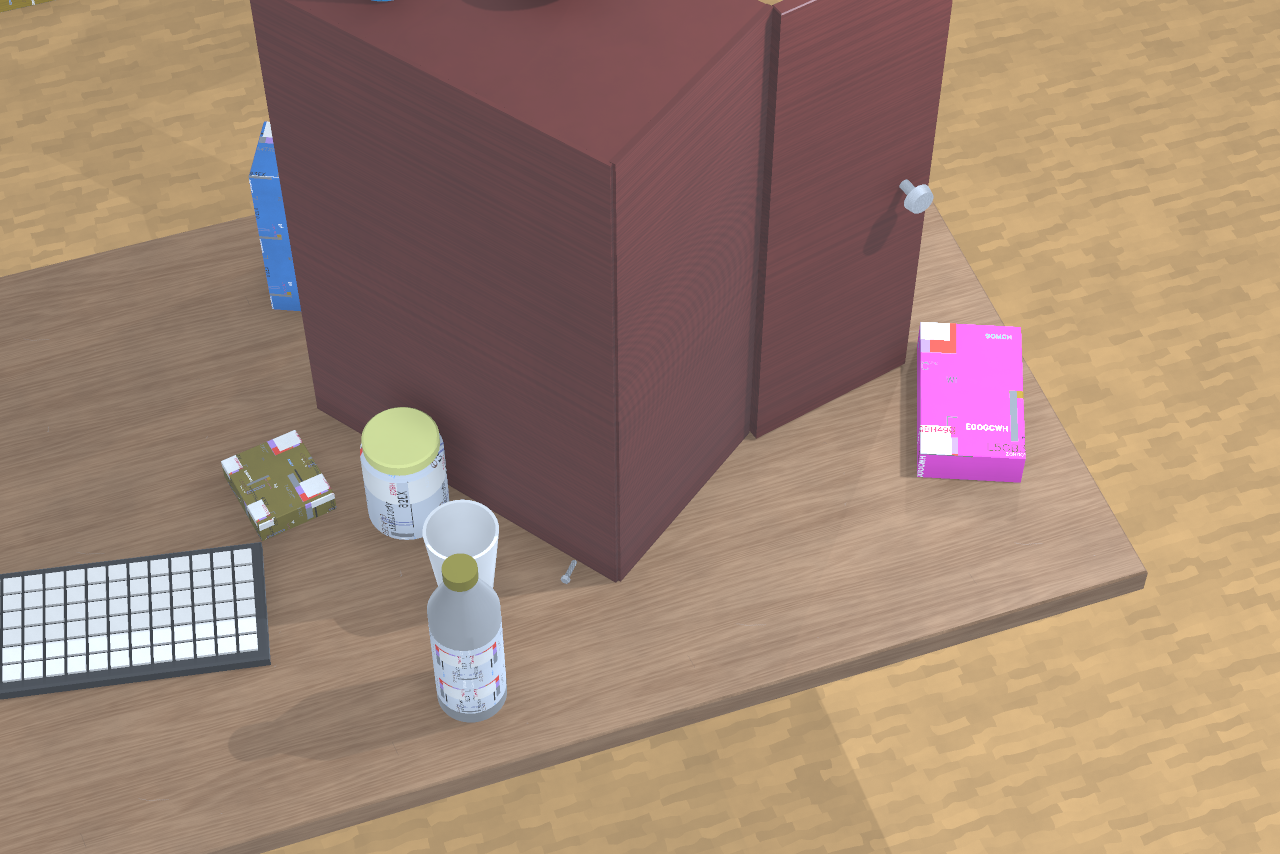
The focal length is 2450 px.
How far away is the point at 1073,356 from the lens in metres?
3.29

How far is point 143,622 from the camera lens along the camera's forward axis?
2.21 metres

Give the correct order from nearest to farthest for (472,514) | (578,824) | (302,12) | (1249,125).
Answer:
1. (302,12)
2. (472,514)
3. (578,824)
4. (1249,125)

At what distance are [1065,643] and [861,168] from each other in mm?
1047

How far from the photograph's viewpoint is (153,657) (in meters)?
2.19

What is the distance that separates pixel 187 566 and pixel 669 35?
2.291 ft

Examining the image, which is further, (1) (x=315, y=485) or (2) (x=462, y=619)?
(1) (x=315, y=485)

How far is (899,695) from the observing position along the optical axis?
2.96 meters

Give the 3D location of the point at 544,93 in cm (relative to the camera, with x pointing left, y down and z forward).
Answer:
(7.3, -25.5, 187.5)

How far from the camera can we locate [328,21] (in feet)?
6.32

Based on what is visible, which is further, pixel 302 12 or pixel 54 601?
pixel 54 601

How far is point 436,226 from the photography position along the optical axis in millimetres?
2029

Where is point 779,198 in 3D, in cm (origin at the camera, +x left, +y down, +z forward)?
(-11.9, -19.6, 210.1)

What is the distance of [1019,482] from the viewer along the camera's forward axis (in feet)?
7.62

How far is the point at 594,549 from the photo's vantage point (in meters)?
2.24

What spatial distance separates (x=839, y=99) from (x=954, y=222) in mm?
1417

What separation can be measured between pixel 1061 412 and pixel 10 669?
155.0 cm
